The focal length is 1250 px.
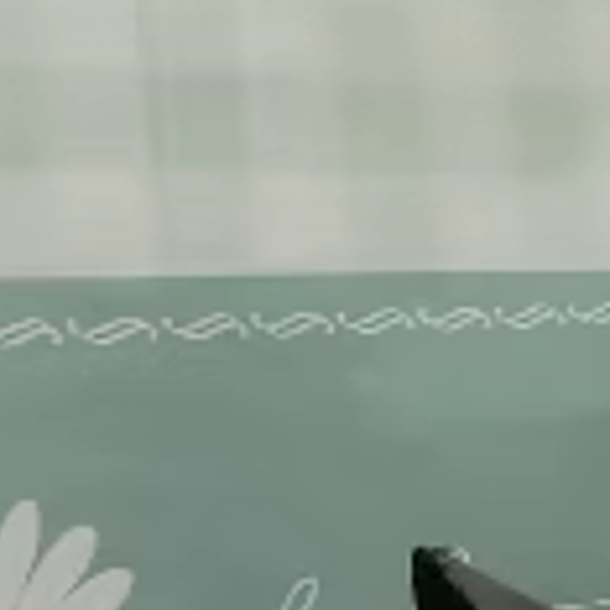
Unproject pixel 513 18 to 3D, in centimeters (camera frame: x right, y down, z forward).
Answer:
(8.3, -11.5, 52.6)

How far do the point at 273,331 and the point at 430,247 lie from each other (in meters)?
0.075

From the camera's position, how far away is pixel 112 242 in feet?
1.409

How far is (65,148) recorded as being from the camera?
0.430 m

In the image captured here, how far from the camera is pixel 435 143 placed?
496mm

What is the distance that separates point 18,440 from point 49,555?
39 millimetres

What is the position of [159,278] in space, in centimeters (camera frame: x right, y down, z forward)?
(-5.0, -0.9, 43.4)

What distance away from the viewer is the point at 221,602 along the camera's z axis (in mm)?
416

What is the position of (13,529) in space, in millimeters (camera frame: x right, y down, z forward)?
(-93, 72, 391)

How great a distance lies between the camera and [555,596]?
474mm

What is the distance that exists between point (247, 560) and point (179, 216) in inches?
4.82

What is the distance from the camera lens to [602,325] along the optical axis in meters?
0.511

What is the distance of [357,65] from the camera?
1.605ft

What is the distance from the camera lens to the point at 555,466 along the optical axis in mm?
487

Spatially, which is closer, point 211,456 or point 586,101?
point 211,456

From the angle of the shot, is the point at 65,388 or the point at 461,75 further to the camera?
the point at 461,75

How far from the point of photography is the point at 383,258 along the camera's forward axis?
0.475m

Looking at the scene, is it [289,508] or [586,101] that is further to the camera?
[586,101]

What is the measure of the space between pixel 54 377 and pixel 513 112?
0.723 ft

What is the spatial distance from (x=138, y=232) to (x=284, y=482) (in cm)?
10.1

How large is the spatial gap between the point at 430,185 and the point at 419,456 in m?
0.105
